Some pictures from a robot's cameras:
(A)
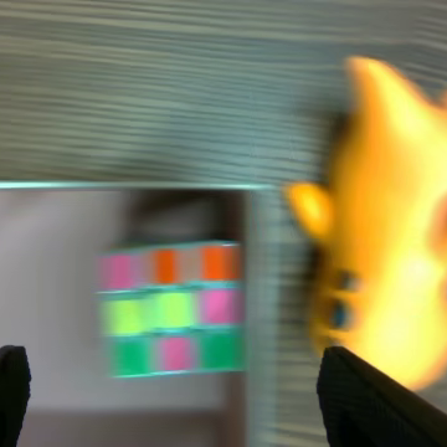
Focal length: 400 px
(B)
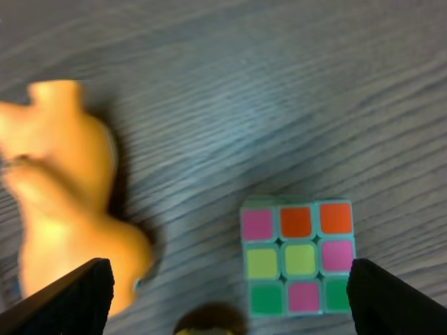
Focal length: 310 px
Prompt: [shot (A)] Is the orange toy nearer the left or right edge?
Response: right

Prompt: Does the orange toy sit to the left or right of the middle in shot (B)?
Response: left

